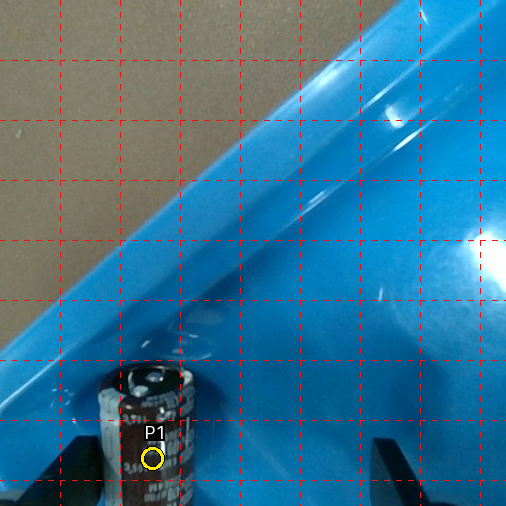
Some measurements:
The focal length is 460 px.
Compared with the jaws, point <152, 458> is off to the left.
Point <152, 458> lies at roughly 13.7 cm from the camera.
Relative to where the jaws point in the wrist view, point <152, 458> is 1.4 cm up.
